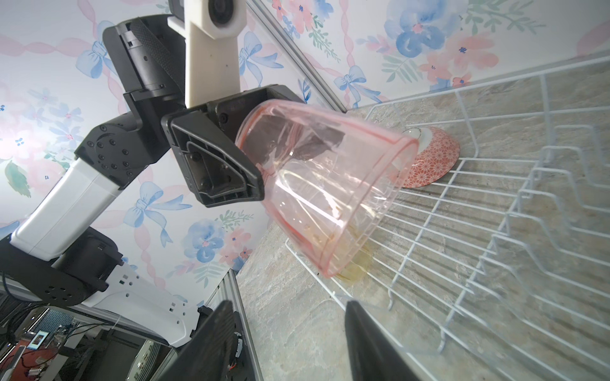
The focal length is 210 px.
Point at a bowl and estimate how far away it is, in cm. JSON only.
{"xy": [435, 158], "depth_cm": 34.1}
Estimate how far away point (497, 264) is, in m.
0.257
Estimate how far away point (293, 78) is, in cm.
78.4
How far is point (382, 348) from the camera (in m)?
0.065
